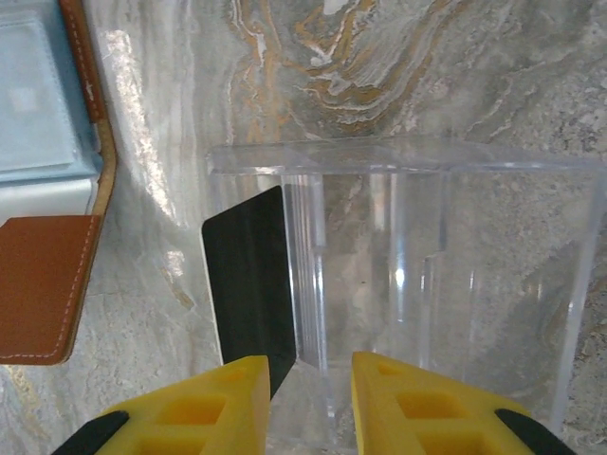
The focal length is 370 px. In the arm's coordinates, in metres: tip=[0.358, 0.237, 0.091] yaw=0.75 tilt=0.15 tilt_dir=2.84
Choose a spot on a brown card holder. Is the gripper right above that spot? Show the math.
Brown card holder: pixel (47, 251)
Where the gripper would land: (319, 257)
Offset right in the picture ≈ -0.106 m
Offset up in the picture ≈ 0.011 m
Picture right, in the arm's axes = (cos(yaw), sin(yaw)) = (cos(0.75), sin(0.75)) = (0.732, 0.682)
Picture up, in the arm's axes = (-sin(yaw), cos(yaw)) = (-0.682, 0.732)
Move = offset right · picture right + offset up · picture up = -0.106 · (0.732, 0.682) + 0.011 · (-0.682, 0.732) = (-0.085, -0.064) m
Goal = tip + move = (0.358, 0.237) + (-0.085, -0.064) = (0.273, 0.173) m
Length of the move = √((-0.085)² + (-0.064)²) = 0.106 m
Lined up (within 0.02 m)? 0.106 ≥ 0.02, so no
